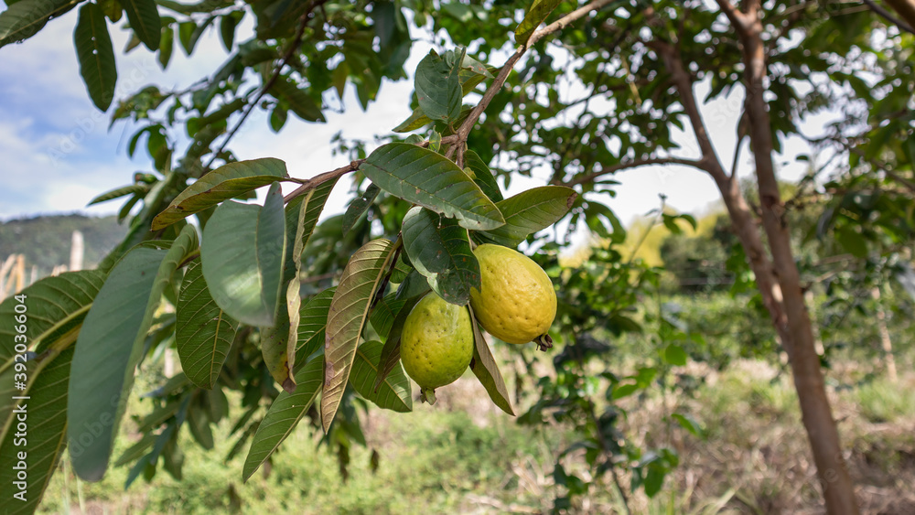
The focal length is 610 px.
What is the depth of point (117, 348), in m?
0.307
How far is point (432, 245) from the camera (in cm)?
39.3
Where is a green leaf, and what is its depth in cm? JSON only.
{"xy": [116, 349], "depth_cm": 30.7}
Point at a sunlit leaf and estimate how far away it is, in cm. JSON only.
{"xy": [350, 319], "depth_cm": 37.8}
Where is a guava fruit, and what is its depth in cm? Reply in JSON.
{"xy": [435, 344], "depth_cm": 40.0}
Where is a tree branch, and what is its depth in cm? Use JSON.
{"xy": [347, 169], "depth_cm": 40.3}
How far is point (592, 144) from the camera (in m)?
1.316
